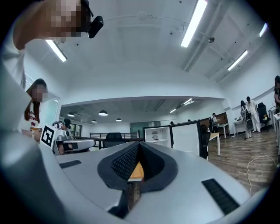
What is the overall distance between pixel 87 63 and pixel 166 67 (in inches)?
127.73

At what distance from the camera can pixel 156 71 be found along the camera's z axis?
7.528 feet

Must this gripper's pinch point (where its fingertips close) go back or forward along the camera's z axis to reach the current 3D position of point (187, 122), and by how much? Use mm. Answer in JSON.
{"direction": "forward", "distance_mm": 590}

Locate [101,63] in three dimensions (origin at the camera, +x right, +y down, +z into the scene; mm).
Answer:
(-1549, -1860, 2070)

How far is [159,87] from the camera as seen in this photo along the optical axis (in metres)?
2.076

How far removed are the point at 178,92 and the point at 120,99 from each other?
1.904 m

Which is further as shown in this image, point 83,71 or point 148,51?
point 83,71

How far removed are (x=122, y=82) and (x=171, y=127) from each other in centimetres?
196.0

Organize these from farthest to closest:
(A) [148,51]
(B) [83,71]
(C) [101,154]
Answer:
(B) [83,71] > (A) [148,51] > (C) [101,154]

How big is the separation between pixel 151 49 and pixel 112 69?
1.636 m

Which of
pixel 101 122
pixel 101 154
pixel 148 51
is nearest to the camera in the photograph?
pixel 101 154

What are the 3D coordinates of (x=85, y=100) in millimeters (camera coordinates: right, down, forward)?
(-1833, -336, 1873)

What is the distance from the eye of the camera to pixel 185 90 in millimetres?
2085

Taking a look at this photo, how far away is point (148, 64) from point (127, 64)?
0.843 meters

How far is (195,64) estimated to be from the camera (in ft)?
6.455

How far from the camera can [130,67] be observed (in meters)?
2.291

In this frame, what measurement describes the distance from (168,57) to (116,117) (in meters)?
5.320

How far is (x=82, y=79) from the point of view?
2108 mm

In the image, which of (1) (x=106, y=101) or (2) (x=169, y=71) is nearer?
(1) (x=106, y=101)

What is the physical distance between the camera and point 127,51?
6.009 ft

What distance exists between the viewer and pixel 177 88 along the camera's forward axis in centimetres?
210.5

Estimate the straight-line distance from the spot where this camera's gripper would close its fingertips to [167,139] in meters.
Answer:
1.022

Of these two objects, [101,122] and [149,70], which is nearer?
[149,70]

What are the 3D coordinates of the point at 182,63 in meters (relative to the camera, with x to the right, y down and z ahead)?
(1.809, -1.989, 2.198)

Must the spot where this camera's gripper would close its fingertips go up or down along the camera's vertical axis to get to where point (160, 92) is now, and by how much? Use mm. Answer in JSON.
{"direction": "up", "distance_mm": 632}

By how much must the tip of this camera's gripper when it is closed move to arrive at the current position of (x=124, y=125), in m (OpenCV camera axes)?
(-1.242, 1.215, 5.178)

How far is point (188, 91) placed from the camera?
2.089m
